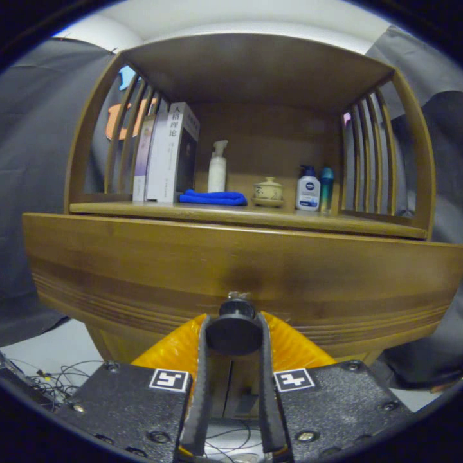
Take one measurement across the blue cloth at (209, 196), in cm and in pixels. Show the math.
Actual size ≈ 13.8 cm
Edges: (180, 195), (246, 199)
Size in the image = √((246 - 180)² + (199 - 195)²) = 66 px
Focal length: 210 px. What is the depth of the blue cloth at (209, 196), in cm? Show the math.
Depth = focal length × actual size / size in the image = 210 × 13.8 / 66 = 43.9 cm
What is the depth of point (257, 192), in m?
0.495
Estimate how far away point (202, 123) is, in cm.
52.3
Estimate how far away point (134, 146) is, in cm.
38.4
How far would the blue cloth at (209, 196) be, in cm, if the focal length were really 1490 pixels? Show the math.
Depth = focal length × actual size / size in the image = 1490 × 13.8 / 66 = 311.5 cm
